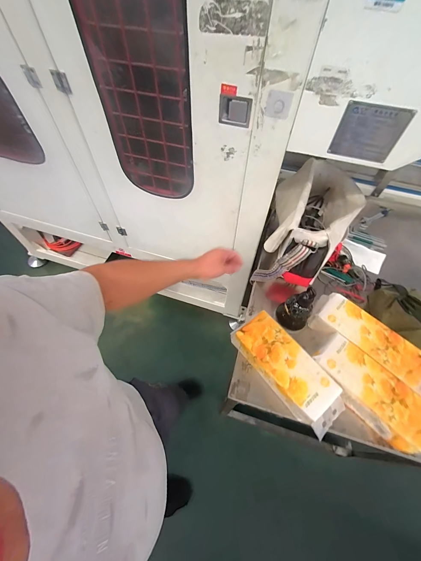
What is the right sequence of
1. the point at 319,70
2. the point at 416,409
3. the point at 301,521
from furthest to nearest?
the point at 301,521
the point at 416,409
the point at 319,70

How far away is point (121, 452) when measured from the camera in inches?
11.60

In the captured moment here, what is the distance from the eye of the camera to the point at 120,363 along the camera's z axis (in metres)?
1.748

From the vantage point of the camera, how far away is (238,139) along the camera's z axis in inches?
27.00

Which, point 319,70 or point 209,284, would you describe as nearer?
point 319,70

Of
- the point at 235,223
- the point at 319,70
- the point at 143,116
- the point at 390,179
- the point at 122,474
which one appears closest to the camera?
the point at 122,474

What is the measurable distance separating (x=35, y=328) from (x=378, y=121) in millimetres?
764

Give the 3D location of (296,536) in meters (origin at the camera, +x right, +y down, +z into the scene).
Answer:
(0.444, 1.326, 1.255)

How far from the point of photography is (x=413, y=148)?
0.574 metres

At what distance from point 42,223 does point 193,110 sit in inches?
49.71

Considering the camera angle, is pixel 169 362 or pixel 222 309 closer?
pixel 222 309

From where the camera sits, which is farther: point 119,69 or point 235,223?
point 235,223

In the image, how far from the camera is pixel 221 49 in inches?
21.36

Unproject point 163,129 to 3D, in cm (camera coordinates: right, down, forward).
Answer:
(-14.6, -47.0, 75.4)

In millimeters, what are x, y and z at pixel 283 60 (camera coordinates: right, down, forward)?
(157, -473, 522)

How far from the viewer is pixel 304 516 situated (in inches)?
54.25

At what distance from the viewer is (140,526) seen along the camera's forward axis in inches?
12.23

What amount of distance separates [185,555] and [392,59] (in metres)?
2.178

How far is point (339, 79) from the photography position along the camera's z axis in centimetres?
51.7

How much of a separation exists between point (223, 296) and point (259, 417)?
27.66 inches

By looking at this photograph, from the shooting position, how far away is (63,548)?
201 mm

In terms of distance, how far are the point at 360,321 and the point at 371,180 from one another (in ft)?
2.889

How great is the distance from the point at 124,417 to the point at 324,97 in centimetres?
73.9
